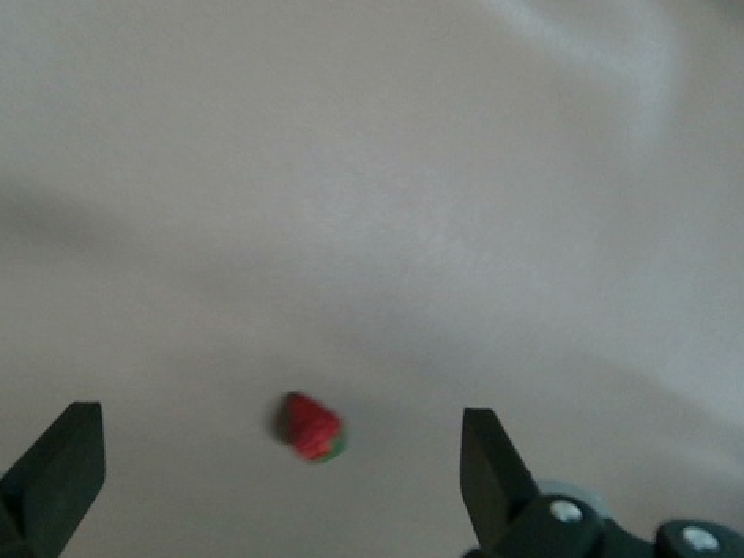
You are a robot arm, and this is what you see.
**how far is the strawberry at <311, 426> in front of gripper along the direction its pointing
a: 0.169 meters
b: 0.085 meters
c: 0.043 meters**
a

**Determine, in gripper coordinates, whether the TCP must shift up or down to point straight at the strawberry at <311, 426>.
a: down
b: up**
a

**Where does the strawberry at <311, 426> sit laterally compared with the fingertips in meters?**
Right: 0.004 meters.

